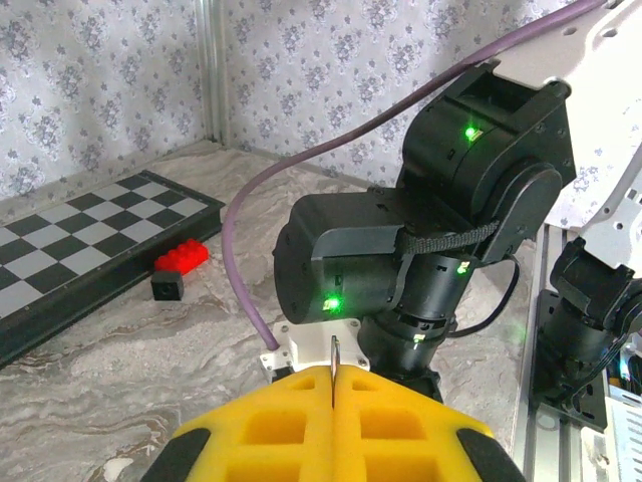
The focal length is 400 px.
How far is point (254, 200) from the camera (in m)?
0.688
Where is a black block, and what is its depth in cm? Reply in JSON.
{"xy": [168, 288], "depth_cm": 46.3}
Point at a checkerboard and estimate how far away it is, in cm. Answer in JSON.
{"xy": [61, 245], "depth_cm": 47.6}
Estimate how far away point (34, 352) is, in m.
0.397
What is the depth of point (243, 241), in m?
0.586
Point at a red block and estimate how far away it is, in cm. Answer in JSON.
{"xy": [191, 253], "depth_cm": 51.7}
